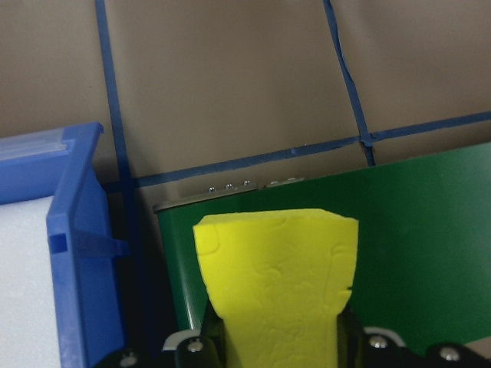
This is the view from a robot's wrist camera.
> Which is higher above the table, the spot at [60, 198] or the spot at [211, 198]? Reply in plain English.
It's the spot at [60, 198].
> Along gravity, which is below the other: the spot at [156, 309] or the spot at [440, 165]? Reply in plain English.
It's the spot at [156, 309].
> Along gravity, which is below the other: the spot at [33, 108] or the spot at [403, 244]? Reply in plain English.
It's the spot at [33, 108].
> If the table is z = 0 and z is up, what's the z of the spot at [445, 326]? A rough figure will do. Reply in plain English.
It's 7cm up.
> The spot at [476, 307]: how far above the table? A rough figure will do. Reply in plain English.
It's 7cm up.
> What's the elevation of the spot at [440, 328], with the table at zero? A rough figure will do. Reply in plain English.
It's 7cm up.
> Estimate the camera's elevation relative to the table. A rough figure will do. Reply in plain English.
The camera is at 34cm.
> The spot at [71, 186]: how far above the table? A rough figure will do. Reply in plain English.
It's 12cm up.
